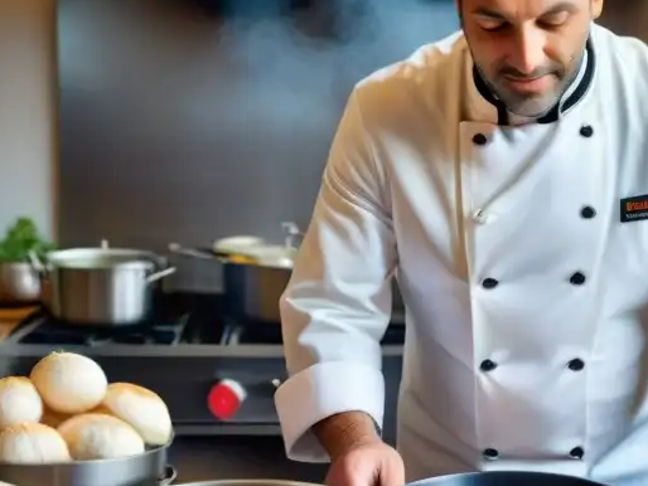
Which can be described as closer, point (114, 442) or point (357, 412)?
point (114, 442)

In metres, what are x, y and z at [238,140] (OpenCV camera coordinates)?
(-0.21, -0.26, 3.83)

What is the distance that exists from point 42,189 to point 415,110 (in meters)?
1.77

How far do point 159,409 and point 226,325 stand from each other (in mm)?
1627

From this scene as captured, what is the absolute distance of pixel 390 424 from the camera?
3.34 metres

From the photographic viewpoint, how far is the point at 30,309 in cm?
372

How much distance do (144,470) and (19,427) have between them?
0.15 meters

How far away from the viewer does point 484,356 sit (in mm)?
2333

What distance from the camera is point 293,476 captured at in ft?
10.9

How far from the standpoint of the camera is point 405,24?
147 inches

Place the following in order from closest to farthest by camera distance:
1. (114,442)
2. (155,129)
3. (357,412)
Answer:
(114,442) < (357,412) < (155,129)

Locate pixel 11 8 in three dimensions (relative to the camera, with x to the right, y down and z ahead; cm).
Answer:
(-77, -59, 386)

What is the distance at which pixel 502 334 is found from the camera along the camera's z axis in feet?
7.64

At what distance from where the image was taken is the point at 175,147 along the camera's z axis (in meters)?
3.84

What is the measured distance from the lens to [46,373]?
183cm

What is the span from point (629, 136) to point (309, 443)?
0.66 meters

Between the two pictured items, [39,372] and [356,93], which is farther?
[356,93]

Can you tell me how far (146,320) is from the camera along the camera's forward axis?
3437 mm

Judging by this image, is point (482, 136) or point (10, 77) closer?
point (482, 136)

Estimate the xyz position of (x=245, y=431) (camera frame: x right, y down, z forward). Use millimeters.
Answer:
(-164, 395, 3265)

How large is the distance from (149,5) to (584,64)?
1.75m

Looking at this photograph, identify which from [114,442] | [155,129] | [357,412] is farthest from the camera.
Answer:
[155,129]

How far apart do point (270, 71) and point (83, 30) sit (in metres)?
0.47
